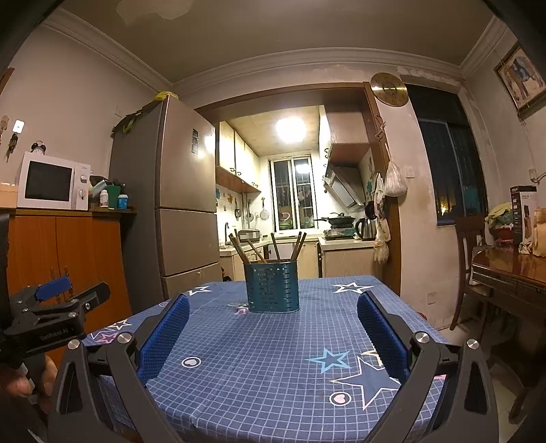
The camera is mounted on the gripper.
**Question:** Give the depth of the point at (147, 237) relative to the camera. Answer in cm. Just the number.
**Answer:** 97.1

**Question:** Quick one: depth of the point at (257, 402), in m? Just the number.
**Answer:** 0.204

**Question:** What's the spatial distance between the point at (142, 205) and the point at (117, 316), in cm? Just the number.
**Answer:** 61.8

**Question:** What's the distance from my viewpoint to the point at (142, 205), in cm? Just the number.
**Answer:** 98.5

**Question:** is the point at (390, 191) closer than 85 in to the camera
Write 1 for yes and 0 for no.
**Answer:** 1

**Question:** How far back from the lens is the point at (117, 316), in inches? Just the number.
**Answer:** 31.7

